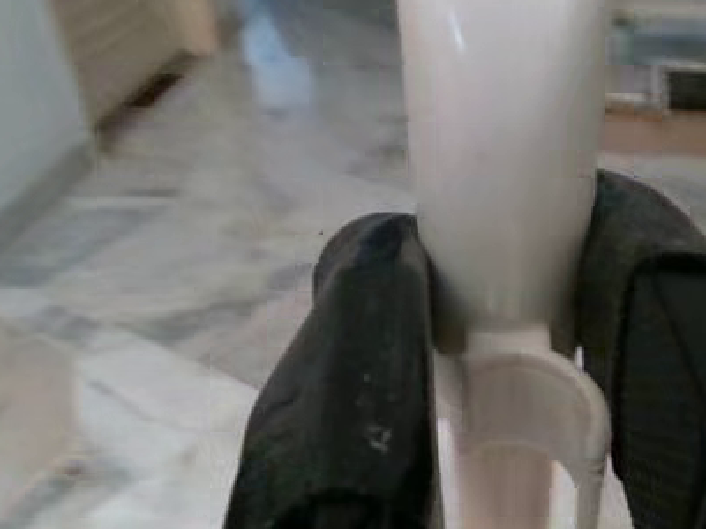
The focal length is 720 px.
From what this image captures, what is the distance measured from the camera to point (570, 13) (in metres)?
0.07

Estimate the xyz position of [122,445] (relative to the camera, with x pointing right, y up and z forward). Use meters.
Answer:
(-0.324, -0.256, 1.071)

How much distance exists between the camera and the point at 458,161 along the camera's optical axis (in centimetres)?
7.4

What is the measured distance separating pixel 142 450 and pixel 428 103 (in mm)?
1066

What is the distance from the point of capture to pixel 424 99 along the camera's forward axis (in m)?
0.07

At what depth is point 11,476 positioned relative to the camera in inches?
41.29

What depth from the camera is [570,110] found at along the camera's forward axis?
71 millimetres

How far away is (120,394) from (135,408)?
0.04m

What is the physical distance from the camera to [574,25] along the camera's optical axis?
0.07 metres

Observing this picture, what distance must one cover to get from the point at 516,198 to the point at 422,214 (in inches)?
0.49

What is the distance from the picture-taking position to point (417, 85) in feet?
0.24

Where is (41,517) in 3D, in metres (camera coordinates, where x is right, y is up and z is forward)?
(-0.401, -0.329, 0.992)

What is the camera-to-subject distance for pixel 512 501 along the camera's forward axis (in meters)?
0.10

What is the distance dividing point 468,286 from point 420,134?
18 millimetres

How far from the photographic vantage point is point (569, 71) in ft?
0.23

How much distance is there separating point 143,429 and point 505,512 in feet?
3.46

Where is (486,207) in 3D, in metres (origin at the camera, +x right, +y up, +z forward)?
(0.014, 0.006, 0.075)
